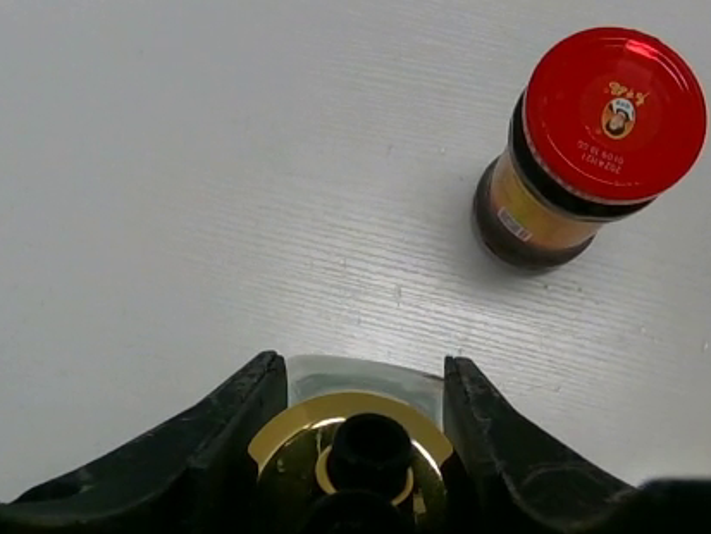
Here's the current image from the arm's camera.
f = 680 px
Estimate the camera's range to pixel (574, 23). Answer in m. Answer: 0.391
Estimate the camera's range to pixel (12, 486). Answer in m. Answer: 0.342
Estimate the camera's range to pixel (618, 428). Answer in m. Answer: 0.342
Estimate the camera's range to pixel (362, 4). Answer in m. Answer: 0.395
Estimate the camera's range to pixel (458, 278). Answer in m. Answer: 0.360
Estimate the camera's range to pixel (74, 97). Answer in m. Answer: 0.386
